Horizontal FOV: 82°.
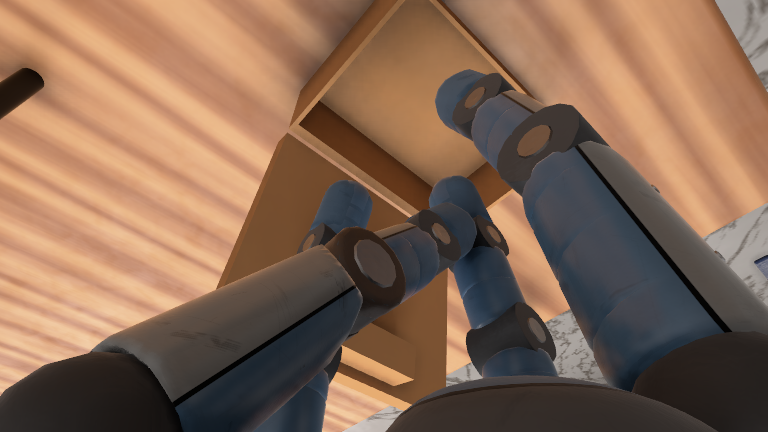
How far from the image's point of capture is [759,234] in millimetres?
1475

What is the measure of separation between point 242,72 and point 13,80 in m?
0.161

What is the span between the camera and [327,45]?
32.5cm

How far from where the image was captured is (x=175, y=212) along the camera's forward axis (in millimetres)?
428

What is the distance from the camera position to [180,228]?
0.441 meters

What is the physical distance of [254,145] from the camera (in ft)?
1.246

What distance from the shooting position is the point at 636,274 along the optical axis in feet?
0.203

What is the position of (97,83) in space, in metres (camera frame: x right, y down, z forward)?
(-0.223, -0.103, 0.342)

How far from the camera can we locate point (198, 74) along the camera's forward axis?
33.8cm

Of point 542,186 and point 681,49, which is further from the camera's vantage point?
point 681,49

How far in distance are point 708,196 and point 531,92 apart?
0.220 metres

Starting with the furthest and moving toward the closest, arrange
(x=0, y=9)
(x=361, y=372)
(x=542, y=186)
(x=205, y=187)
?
1. (x=205, y=187)
2. (x=0, y=9)
3. (x=361, y=372)
4. (x=542, y=186)

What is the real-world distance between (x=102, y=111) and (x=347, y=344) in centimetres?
28.9

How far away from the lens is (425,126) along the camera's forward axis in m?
0.360

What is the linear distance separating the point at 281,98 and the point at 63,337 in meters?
0.459

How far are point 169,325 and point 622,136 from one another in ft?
1.317

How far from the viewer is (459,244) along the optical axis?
0.474 ft

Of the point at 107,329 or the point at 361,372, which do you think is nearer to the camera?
the point at 361,372

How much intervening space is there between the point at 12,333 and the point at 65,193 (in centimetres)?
27.8

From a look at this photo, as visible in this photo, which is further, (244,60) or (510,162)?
(244,60)

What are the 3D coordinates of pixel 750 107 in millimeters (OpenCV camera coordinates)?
(300, -89, 361)

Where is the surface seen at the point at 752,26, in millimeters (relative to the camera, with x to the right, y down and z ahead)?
(867, -446, 1036)

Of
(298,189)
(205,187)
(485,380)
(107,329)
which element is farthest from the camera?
(107,329)
